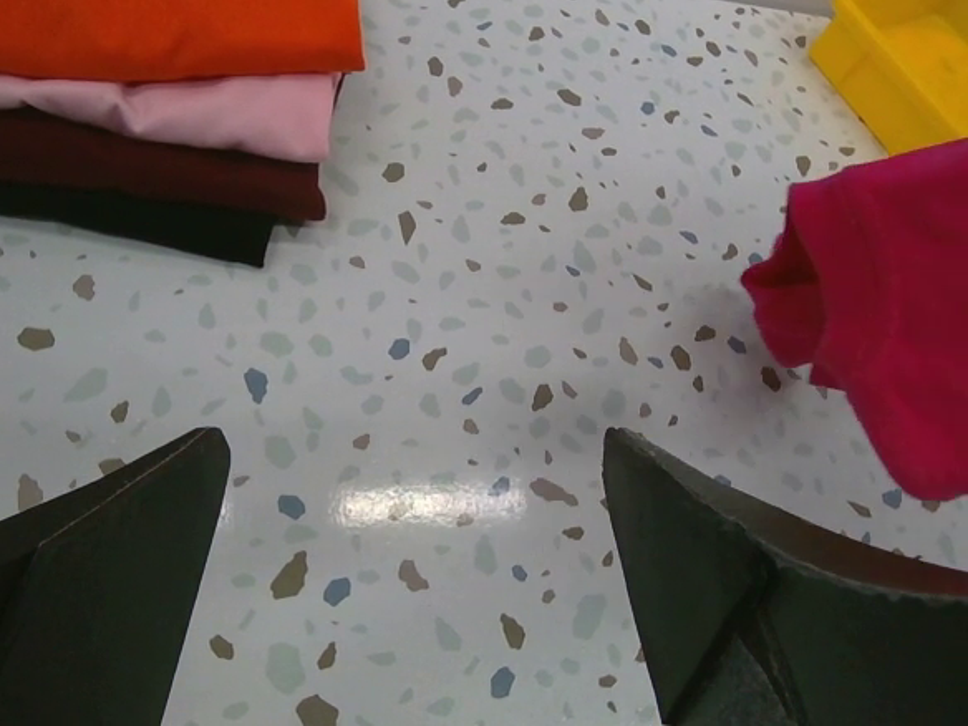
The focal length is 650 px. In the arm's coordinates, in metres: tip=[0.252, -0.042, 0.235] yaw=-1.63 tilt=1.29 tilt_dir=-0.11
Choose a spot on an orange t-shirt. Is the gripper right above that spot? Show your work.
Orange t-shirt: at (118, 5)
Spot straight below the gripper: (345, 553)
Error right in the picture ≈ -0.142 m
Error up in the picture ≈ 0.257 m
Picture right, in the arm's axes = (cos(yaw), sin(yaw)) = (cos(-1.63), sin(-1.63)) = (-0.059, -0.998)
Picture up, in the arm's axes = (-sin(yaw), cos(yaw)) = (0.998, -0.059)
Move = error right × picture right + error up × picture up = -0.142 × (-0.059, -0.998) + 0.257 × (0.998, -0.059) = (0.265, 0.127) m
Target = tip + move = (0.252, -0.042) + (0.265, 0.127) = (0.517, 0.085) m
Distance to move = √(0.265² + 0.127²) = 0.294 m
Lined up (within 0.02 m)? 0.294 ≥ 0.02, so no
